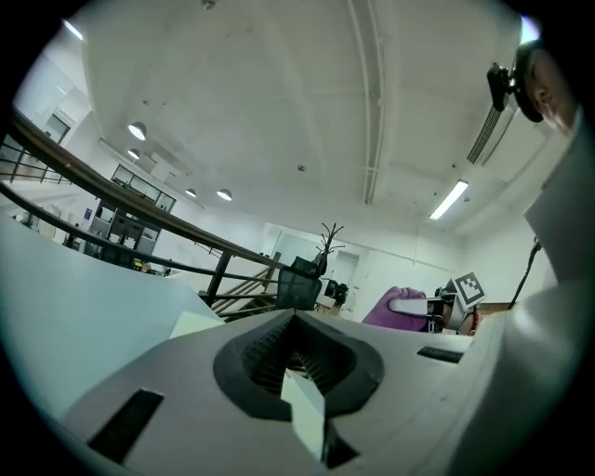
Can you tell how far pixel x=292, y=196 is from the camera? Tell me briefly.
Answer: Approximately 4.16 metres.
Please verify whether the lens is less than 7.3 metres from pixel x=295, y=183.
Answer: yes
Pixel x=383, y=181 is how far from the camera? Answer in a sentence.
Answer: That's 2.65 metres.
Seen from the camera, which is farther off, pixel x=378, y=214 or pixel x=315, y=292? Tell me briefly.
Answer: Pixel x=378, y=214.
